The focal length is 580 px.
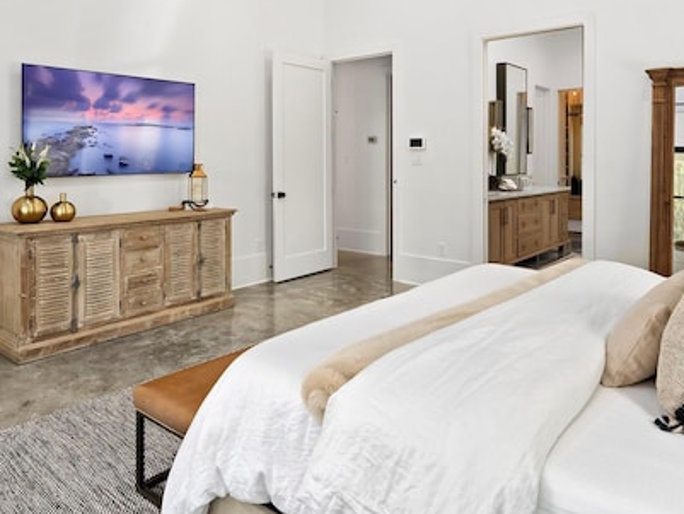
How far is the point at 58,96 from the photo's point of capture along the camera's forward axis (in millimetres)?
4053

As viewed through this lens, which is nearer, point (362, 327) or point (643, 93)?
point (362, 327)

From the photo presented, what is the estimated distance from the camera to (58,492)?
2.17 m

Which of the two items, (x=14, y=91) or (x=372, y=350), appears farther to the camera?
(x=14, y=91)

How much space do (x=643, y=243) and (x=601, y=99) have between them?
44.3 inches

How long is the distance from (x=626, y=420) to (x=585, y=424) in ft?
0.32

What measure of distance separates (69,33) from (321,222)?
2.99m

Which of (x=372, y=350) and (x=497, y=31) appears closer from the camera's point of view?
(x=372, y=350)

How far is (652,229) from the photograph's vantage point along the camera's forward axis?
4.17 meters

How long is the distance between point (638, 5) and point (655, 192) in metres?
1.36

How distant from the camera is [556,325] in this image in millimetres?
1702

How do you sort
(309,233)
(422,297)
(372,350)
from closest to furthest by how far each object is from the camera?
1. (372,350)
2. (422,297)
3. (309,233)

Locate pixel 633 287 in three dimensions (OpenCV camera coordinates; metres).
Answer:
(1.14, 0.12, 2.29)

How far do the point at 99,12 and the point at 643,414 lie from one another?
4449 millimetres

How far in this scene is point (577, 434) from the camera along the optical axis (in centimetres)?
129

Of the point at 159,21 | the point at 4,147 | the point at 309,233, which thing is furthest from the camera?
the point at 309,233

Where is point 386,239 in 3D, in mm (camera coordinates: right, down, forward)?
(573, -228, 7534)

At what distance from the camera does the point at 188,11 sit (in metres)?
4.92

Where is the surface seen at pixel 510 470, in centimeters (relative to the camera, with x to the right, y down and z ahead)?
(32, 40, 111)

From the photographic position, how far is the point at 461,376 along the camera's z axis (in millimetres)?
1360

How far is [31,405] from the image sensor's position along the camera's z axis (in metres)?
2.97

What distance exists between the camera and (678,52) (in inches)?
159

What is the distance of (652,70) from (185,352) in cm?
371
